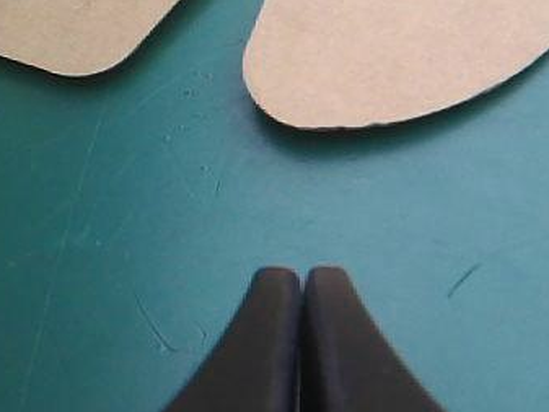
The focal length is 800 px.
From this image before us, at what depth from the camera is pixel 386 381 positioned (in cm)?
8.9

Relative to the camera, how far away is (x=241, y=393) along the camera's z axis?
8.6cm

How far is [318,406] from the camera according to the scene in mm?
90

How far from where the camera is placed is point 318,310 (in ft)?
0.34

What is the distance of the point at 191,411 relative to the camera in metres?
0.08

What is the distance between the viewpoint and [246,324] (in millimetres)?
101

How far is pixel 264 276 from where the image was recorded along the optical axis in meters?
0.12
